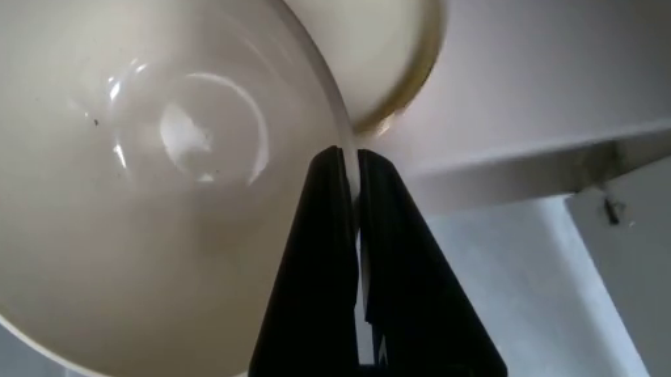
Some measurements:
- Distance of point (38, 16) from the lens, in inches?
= 5.1
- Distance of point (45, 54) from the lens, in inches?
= 5.5
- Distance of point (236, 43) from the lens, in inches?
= 5.7
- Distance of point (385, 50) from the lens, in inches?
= 9.8
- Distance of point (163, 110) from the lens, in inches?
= 6.5
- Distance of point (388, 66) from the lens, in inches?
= 9.7
